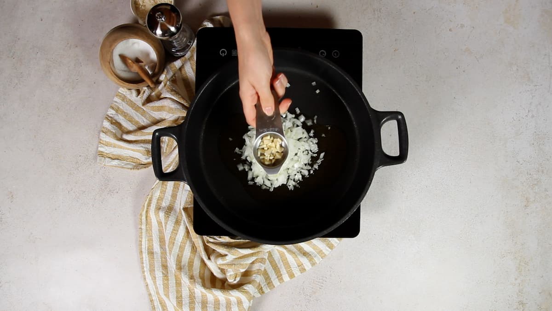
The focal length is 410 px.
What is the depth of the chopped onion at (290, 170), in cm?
85.1
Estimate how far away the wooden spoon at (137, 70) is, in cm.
93.3
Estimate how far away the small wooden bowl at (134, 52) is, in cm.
93.0
